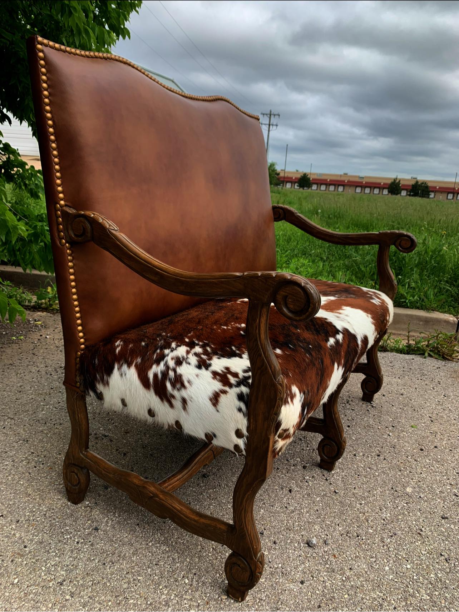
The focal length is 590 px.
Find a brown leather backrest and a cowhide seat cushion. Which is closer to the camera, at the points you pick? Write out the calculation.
Brown leather backrest: pixel (142, 186), depth ≈ 165.3 cm
Cowhide seat cushion: pixel (218, 363), depth ≈ 139.2 cm
Compare the depths: 139.2 < 165.3
Closer: cowhide seat cushion
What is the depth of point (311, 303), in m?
1.196
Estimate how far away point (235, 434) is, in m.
1.345
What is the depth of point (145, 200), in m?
1.659
